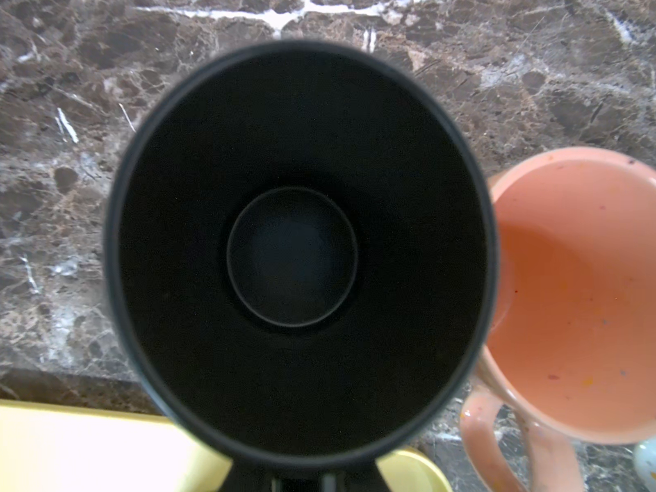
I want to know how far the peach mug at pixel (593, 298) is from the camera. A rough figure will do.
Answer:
14 cm
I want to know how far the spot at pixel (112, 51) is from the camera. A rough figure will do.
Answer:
18 cm
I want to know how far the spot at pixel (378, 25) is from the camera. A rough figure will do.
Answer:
20 cm
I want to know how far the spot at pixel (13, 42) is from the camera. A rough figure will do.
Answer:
17 cm
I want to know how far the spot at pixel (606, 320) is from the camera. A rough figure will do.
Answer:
13 cm
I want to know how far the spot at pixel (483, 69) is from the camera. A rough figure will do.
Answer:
21 cm
